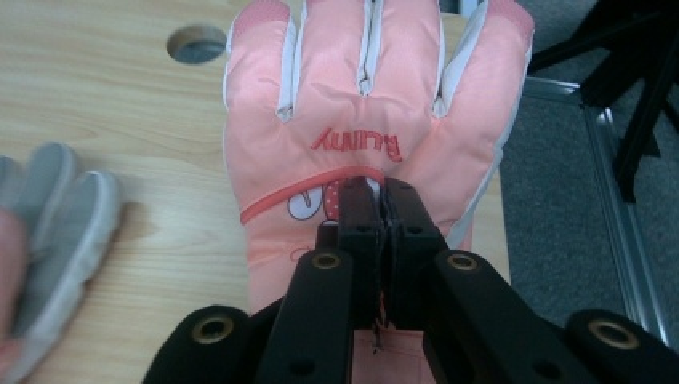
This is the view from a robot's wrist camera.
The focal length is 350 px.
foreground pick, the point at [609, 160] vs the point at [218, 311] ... the point at [218, 311]
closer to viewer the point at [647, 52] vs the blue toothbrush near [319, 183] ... not found
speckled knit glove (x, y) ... not in this picture
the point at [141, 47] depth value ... 28.9 centimetres
